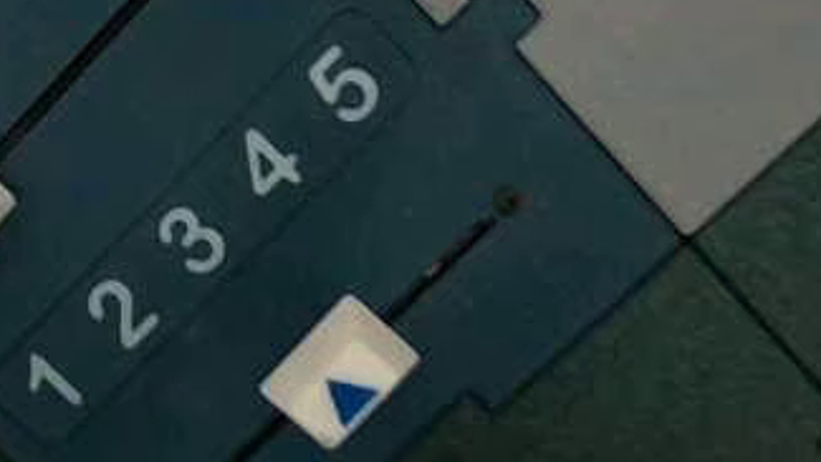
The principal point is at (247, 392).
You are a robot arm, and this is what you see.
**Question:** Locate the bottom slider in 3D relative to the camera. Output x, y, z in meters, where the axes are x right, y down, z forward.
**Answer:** (0.012, -0.003, 0.146)

